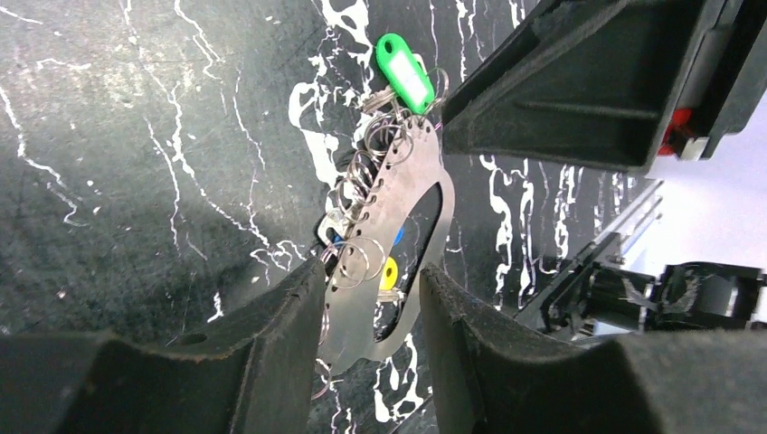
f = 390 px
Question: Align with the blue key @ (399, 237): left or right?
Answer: Right for the blue key @ (399, 237).

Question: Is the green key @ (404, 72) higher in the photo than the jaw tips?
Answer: Yes.

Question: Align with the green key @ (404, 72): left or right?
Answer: Right for the green key @ (404, 72).

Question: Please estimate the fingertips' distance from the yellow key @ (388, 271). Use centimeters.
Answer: Something like 7.9 cm.

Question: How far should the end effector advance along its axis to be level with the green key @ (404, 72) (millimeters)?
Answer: About 114 mm, forward only.

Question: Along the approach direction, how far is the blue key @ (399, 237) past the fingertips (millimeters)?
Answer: The blue key @ (399, 237) is 57 mm ahead.

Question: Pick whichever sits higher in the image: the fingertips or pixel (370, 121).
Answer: In the image, pixel (370, 121) appears higher than the fingertips.

